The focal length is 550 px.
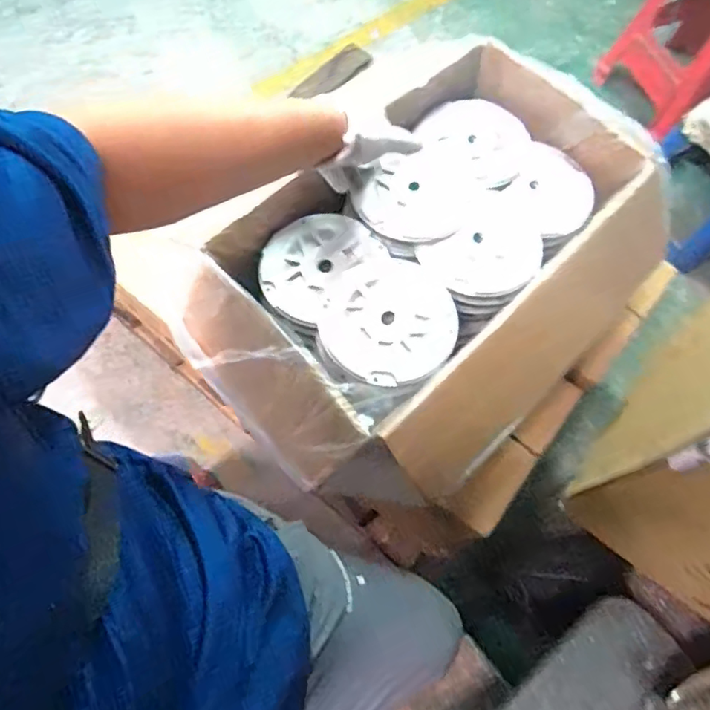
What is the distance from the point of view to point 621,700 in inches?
20.62

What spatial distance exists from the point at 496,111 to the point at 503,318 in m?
0.305

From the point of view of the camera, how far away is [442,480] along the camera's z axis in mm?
552

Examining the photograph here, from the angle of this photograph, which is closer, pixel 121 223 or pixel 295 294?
pixel 121 223

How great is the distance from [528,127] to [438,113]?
113mm

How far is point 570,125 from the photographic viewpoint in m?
0.642

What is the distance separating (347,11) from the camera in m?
1.731

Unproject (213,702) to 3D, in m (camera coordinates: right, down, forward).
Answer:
(-0.111, 0.272, 0.429)

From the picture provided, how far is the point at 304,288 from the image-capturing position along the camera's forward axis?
584 millimetres

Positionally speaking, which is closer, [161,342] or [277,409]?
[277,409]

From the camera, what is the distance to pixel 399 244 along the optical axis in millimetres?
603

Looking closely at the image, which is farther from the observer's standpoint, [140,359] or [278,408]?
[140,359]

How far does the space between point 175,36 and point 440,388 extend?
176.0cm

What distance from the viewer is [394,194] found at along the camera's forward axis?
2.038ft

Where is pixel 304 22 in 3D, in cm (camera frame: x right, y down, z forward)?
(-16.0, -105.8, 174.7)

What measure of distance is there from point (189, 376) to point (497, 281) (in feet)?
2.731

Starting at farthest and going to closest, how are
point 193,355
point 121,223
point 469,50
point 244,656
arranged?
point 469,50
point 193,355
point 244,656
point 121,223

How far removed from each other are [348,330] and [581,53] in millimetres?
1634

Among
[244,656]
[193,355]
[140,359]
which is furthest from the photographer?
[140,359]

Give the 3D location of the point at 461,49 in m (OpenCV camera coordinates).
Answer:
(0.126, -0.363, 0.651)

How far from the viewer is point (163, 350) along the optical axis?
3.964 feet

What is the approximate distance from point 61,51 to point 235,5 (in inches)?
22.52

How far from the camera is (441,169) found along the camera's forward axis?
2.100ft
